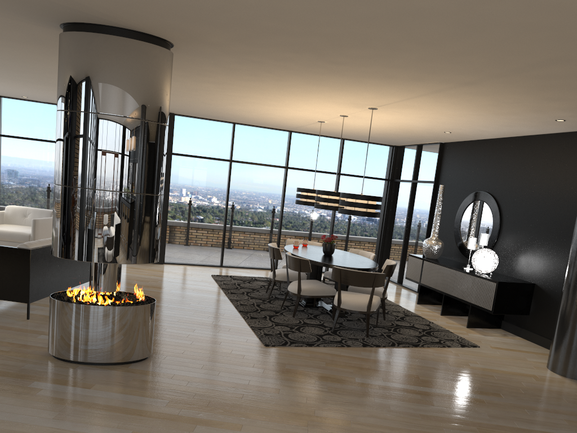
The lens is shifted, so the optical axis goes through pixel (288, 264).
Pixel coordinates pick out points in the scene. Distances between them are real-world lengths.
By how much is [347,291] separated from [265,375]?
2670 millimetres

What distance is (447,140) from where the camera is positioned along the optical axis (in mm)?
8376

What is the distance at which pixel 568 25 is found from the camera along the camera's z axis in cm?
280

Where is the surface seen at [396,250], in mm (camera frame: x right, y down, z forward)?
(2193, -274, 10057)

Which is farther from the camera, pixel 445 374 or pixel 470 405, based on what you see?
pixel 445 374

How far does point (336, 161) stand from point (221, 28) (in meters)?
6.57

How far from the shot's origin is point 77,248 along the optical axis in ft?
13.3

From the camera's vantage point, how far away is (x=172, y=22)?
3.56m

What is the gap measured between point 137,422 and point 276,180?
22.7 feet

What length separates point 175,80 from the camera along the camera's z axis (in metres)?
5.76

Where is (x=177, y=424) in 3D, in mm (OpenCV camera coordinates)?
(-761, 1094, 3400)

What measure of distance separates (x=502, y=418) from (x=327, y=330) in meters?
2.37

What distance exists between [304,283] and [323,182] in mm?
3857

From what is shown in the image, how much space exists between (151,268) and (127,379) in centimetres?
491

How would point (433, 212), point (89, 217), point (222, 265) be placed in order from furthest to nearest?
1. point (222, 265)
2. point (433, 212)
3. point (89, 217)

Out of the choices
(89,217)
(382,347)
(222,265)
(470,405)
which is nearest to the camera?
(89,217)

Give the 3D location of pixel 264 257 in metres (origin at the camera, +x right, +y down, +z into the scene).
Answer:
(-0.48, -0.12, 9.89)

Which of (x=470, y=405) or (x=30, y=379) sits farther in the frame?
(x=470, y=405)

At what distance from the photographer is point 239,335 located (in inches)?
217

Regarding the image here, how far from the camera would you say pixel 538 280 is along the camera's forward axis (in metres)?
6.57

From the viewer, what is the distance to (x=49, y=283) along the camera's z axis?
557cm

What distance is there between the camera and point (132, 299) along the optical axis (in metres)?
4.41

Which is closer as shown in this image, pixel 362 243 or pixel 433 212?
pixel 433 212
